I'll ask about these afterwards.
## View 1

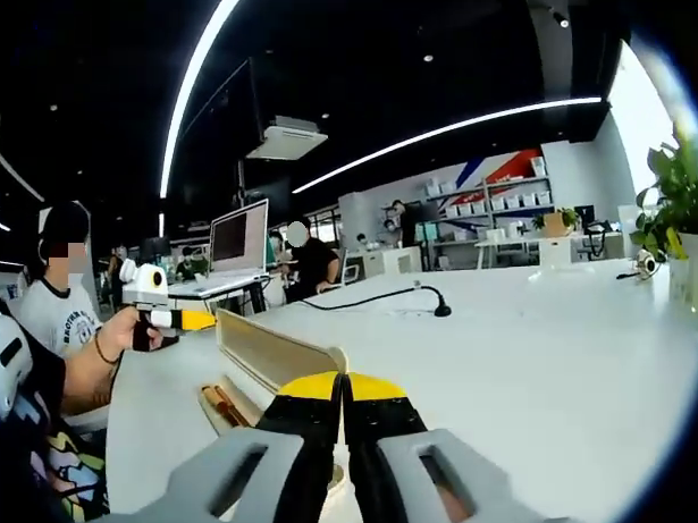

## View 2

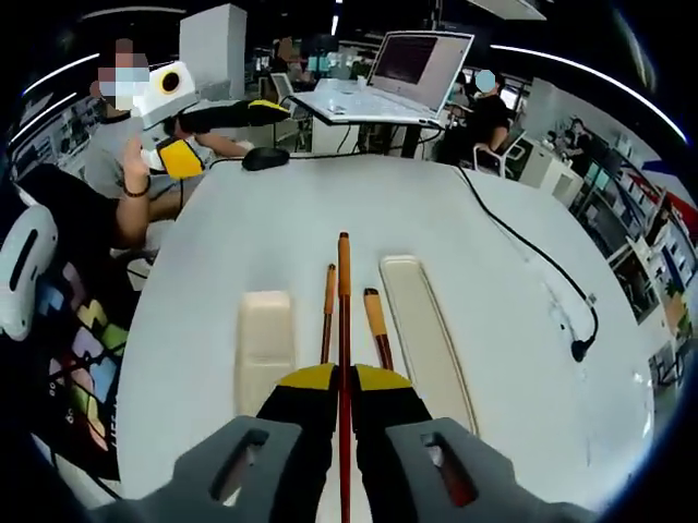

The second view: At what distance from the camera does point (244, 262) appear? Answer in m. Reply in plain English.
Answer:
Around 0.254m.
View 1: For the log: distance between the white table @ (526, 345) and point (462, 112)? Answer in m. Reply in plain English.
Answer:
That's roughly 4.170m.
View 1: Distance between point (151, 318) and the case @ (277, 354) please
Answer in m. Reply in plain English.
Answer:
Close to 0.219m.
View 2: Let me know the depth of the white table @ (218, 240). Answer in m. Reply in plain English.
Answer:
Depth: 0.274m.
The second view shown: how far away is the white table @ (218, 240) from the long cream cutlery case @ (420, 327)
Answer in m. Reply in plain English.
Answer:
Close to 0.270m.
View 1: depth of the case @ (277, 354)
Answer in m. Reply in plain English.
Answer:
It's 0.186m away.
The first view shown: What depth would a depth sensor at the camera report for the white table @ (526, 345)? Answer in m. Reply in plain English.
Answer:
Approximately 0.255m.
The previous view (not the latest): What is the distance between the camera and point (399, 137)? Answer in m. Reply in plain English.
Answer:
I'd estimate 3.857m.
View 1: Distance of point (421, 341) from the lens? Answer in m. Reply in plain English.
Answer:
The depth is 0.365m.
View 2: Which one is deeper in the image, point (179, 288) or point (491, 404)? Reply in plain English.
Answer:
Point (179, 288), it's more distant.
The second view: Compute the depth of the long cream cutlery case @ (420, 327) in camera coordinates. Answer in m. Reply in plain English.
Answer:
Looks like 0.221m.
